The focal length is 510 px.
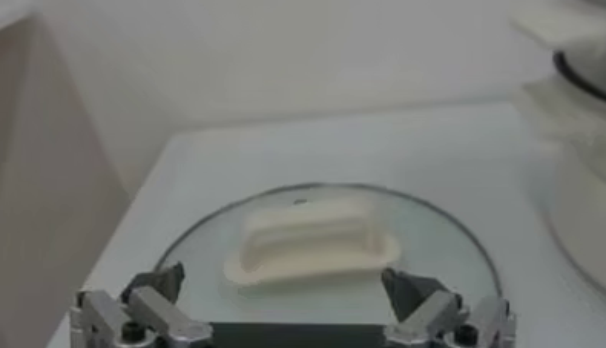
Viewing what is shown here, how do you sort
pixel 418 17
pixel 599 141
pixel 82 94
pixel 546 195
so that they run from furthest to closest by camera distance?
pixel 82 94 > pixel 418 17 > pixel 546 195 > pixel 599 141

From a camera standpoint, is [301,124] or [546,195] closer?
[546,195]

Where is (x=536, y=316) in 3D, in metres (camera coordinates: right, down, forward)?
(0.162, 0.099, 0.367)

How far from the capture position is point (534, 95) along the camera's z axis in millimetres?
368

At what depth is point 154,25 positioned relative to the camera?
25.48 inches

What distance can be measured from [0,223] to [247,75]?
505 mm

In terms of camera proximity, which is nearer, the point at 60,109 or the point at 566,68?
the point at 566,68

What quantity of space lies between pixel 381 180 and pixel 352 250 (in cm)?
15.6

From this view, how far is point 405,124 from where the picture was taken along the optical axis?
641 millimetres

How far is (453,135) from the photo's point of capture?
60.3 cm

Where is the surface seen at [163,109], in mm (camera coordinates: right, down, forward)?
(-200, -92, 705)

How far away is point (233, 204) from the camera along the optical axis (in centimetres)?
52.7

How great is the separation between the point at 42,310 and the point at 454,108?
2.615 feet

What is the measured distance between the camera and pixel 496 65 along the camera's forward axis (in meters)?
0.655

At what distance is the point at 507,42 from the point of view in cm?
64.0

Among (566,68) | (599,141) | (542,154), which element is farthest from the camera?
(542,154)

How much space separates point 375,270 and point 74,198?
561 mm

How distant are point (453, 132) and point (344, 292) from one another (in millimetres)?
288

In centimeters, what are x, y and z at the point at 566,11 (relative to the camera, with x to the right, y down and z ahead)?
(16.1, -10.0, 31.6)

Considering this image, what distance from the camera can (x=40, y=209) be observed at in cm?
79.8

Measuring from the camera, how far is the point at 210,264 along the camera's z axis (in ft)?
1.488

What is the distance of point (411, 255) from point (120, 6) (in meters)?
0.481

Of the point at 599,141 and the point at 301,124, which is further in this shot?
the point at 301,124
